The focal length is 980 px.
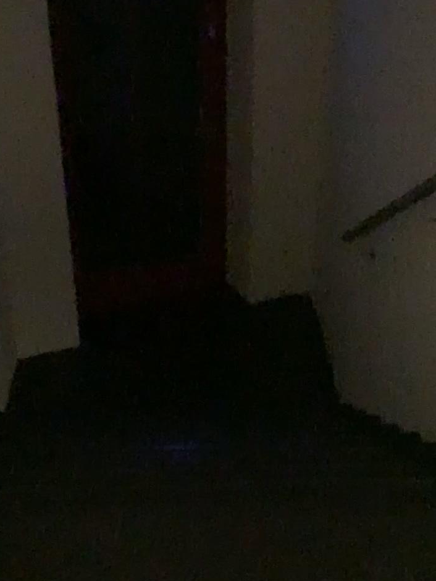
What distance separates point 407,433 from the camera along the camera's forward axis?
3.16 metres

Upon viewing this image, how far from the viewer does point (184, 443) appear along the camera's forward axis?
2938mm

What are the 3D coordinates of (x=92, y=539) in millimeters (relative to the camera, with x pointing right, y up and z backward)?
(-247, -491, -1906)

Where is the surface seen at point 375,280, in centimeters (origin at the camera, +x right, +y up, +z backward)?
(60, 4, -379)

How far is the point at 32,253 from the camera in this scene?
16.3 feet

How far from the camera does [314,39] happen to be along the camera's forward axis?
4967mm

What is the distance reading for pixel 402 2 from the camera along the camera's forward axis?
3.24 m

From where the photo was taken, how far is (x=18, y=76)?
14.8ft

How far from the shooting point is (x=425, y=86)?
301 cm

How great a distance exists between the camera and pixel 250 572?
1816mm

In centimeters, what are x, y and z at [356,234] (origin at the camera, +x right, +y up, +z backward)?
(58, 23, -414)

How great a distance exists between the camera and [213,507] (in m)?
2.06
